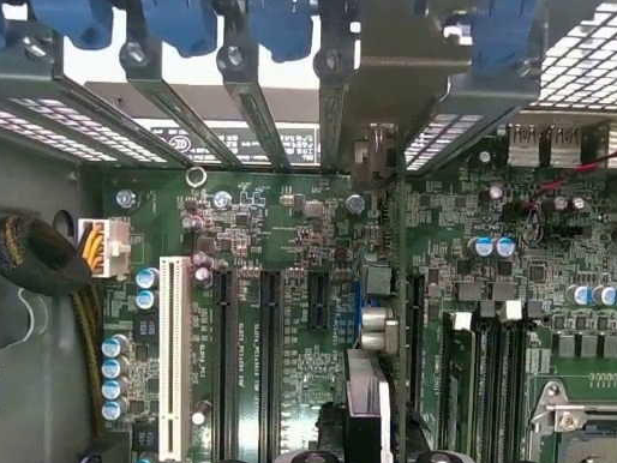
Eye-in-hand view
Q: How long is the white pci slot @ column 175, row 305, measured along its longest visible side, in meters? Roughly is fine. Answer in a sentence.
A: It measures roughly 0.09 m.
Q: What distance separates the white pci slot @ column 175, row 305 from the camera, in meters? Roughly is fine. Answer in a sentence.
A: The camera is 0.20 m from the white pci slot @ column 175, row 305.
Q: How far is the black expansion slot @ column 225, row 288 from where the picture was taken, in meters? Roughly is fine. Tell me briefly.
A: Somewhere near 0.21 m.
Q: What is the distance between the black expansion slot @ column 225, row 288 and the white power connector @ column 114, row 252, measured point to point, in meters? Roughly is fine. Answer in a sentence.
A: I'd say 0.05 m.
